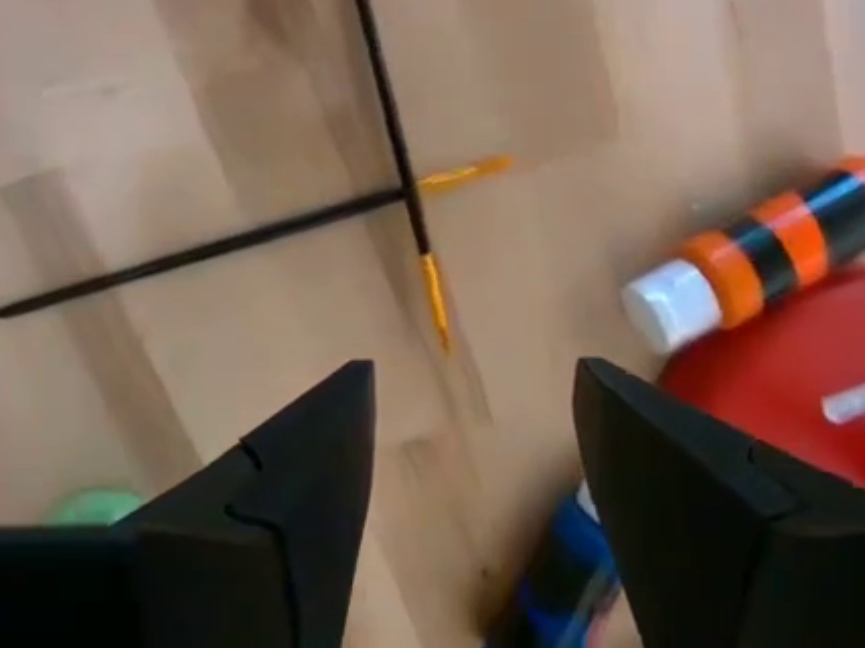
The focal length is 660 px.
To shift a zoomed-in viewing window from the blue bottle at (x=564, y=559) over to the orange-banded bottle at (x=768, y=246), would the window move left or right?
right
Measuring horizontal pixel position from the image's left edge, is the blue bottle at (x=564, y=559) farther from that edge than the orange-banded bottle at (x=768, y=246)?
no
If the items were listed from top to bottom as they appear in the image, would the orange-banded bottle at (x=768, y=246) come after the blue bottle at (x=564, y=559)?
no
